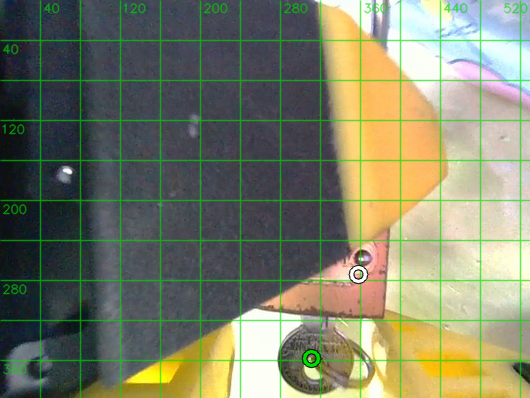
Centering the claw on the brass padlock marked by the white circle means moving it 0 in right and 1 in up.
